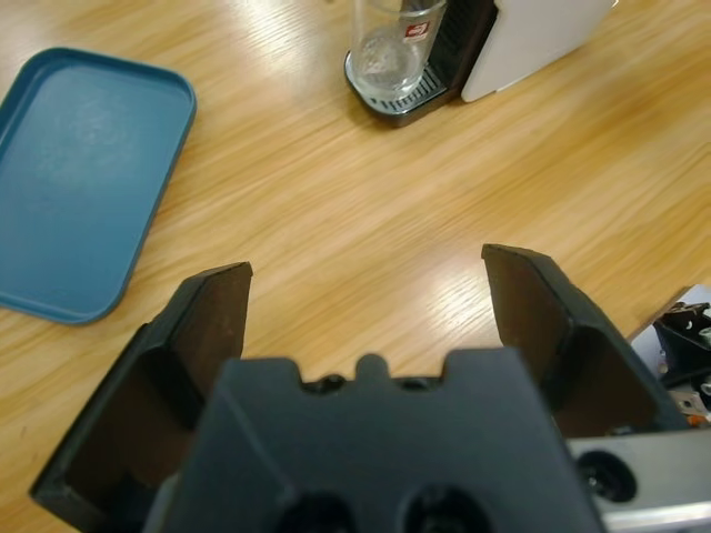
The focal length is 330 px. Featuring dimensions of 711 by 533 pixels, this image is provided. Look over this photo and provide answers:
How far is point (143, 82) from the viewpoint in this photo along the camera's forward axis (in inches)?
12.05

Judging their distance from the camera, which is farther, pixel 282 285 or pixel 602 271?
pixel 602 271

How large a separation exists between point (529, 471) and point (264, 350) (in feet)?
0.839

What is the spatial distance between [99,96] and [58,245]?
0.146m

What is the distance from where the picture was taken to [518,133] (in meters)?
0.334

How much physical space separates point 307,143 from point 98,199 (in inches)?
7.41

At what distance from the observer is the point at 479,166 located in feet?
1.060

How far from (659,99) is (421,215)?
1.042 ft

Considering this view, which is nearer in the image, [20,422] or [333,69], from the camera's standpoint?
[20,422]

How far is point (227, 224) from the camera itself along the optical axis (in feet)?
0.953

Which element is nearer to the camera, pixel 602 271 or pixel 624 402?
pixel 624 402

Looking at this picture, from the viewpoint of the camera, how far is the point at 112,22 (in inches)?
12.51

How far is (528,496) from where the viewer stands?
0.039 metres

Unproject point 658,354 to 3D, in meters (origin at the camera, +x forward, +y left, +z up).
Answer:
(0.290, -0.263, -0.060)

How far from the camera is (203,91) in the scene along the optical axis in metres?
0.312

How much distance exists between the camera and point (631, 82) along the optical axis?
0.360 m

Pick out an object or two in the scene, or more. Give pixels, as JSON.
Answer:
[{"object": "glass", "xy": [394, 50]}]

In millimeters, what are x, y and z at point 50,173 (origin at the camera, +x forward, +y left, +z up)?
(283, 274, 100)
